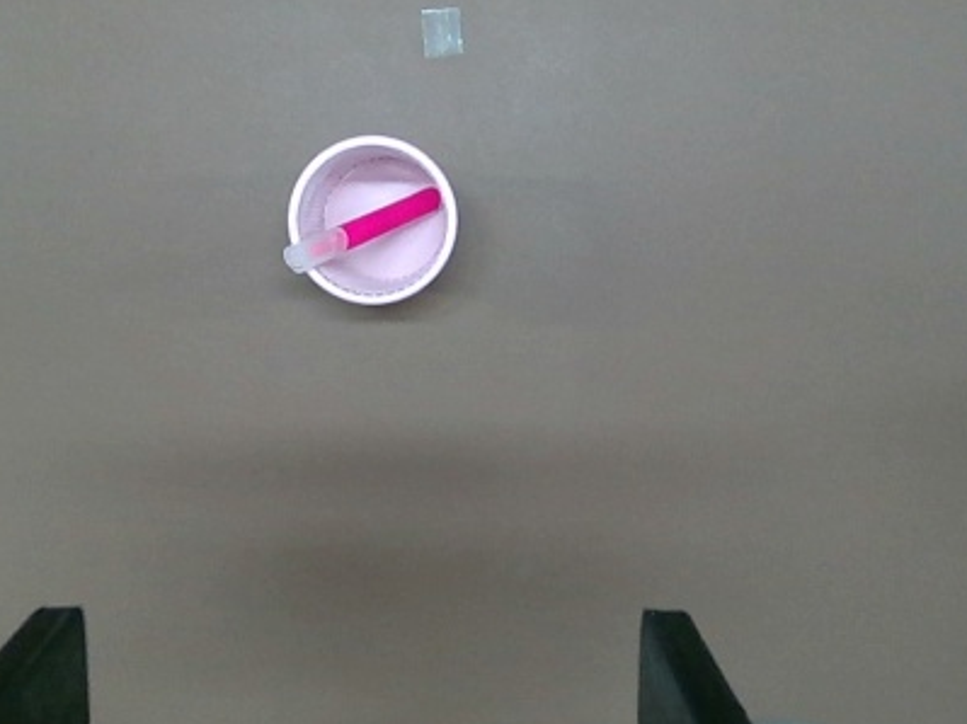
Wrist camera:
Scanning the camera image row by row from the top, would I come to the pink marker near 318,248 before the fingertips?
yes

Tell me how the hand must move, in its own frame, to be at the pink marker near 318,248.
48mm left, 48mm up, 344mm forward

